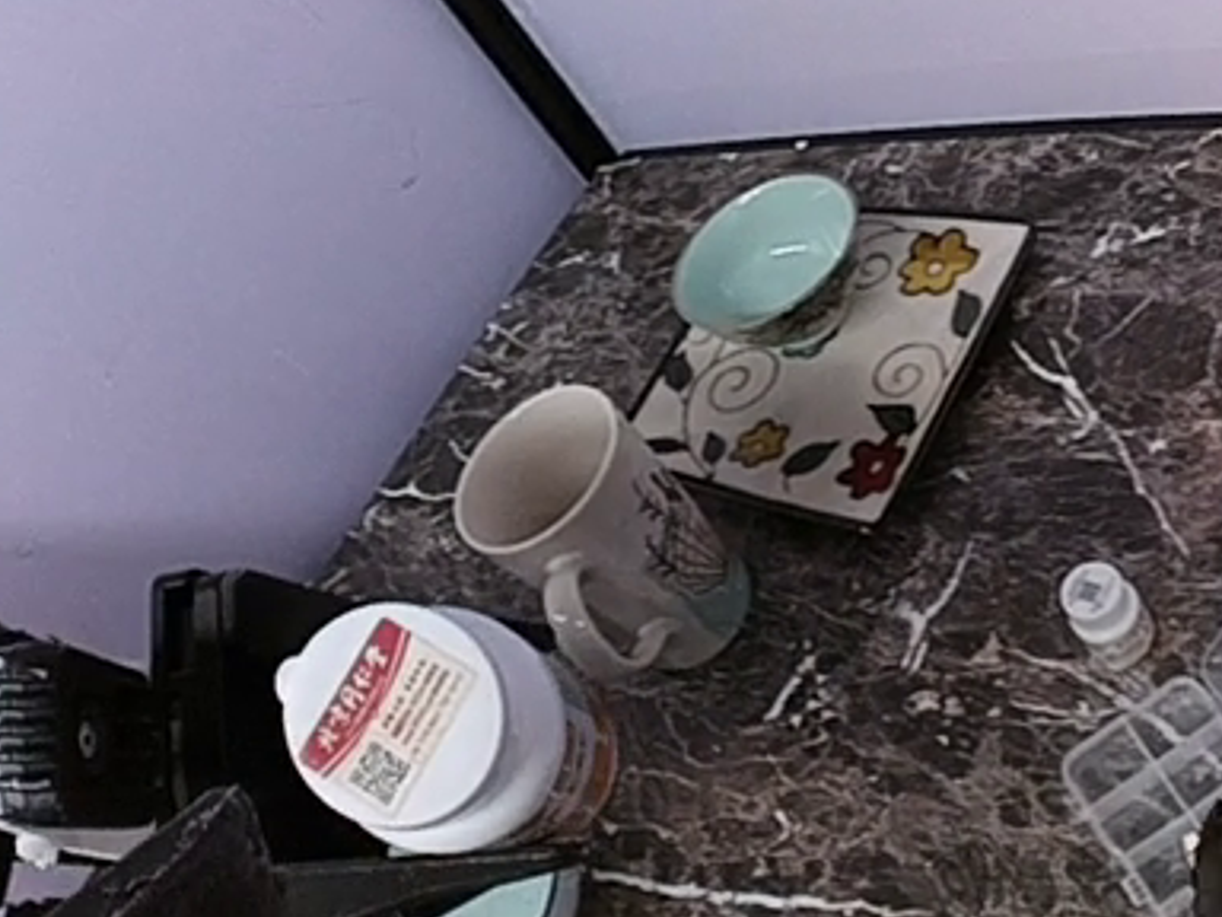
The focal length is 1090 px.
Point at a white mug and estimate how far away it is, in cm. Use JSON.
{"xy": [628, 597], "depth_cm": 48.3}
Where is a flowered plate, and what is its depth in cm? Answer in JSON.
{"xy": [819, 431], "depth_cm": 59.2}
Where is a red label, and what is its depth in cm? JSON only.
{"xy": [354, 708], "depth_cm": 16.9}
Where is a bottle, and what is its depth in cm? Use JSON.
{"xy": [1109, 616], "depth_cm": 39.4}
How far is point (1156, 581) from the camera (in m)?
0.440
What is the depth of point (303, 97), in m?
0.796
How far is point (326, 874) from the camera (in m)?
0.213
